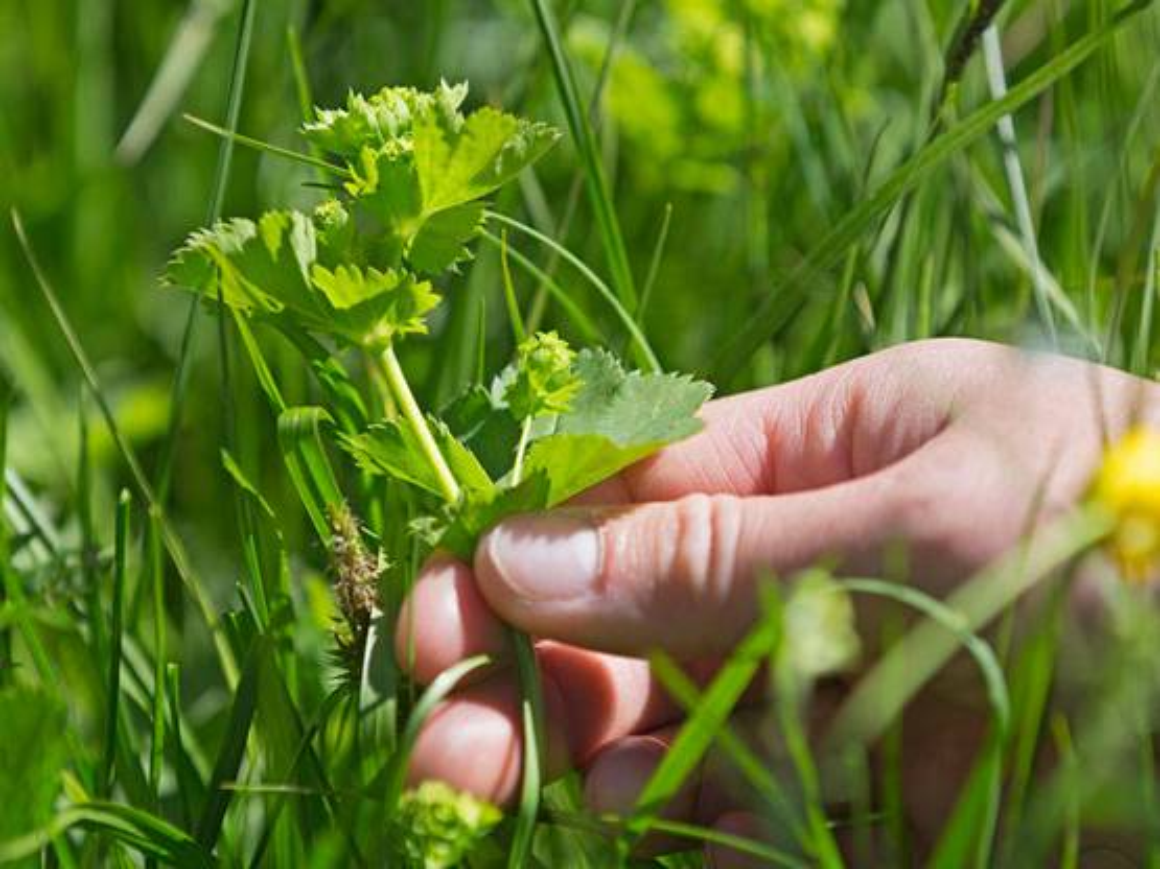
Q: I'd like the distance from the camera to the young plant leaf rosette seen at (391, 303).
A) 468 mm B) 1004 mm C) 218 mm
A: A
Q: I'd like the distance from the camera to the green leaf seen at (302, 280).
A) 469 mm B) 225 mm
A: A
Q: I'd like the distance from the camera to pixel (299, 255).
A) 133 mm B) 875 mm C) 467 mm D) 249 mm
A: C
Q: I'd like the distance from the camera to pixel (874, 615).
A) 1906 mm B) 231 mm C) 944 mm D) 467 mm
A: D
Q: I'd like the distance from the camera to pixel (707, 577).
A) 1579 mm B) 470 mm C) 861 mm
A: B
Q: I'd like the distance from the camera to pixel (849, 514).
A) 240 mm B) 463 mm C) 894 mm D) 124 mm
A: B
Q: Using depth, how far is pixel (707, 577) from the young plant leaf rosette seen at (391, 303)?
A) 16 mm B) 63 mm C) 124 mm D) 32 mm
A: B
